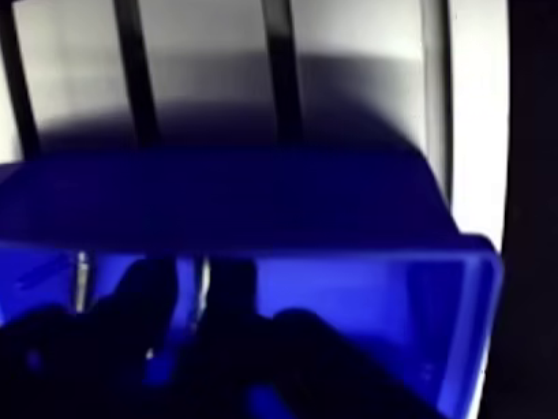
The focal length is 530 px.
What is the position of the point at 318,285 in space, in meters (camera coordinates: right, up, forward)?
(0.015, -0.029, 0.195)

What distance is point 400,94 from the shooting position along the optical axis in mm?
164

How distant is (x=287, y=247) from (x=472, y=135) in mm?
94

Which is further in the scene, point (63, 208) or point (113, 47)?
point (113, 47)

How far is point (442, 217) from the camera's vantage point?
12.0 cm

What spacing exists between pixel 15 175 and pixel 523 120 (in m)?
1.084

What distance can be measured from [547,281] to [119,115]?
1.300 meters

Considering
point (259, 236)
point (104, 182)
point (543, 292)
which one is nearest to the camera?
point (259, 236)

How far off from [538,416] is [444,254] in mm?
1696

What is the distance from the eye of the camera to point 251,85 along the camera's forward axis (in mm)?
169

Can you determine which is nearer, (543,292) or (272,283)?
(272,283)

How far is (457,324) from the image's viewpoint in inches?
4.58

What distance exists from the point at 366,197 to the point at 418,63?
0.186 ft

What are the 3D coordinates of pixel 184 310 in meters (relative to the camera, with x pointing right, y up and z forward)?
(-0.038, -0.041, 0.209)

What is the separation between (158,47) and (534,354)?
4.826ft

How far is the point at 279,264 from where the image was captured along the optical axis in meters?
0.194

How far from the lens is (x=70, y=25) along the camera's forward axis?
0.165 metres

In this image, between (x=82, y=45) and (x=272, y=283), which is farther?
(x=272, y=283)

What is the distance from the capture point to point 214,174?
0.149m

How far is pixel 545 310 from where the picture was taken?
4.129ft

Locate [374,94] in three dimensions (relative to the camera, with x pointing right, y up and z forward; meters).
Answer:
(0.031, 0.037, 0.165)

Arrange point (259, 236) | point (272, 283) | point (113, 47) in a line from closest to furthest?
point (259, 236)
point (113, 47)
point (272, 283)

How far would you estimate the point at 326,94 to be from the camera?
0.167 metres
